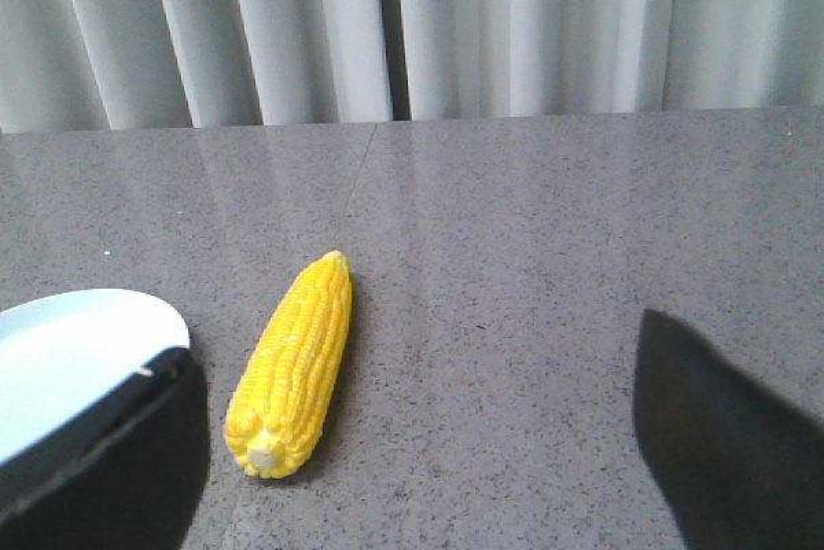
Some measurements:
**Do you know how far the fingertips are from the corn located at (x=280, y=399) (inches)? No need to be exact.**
10 inches

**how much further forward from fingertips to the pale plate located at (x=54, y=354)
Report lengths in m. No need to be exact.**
0.29 metres

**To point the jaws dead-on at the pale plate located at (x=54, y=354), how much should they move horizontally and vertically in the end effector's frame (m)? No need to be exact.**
left by 0.25 metres, then down by 0.18 metres

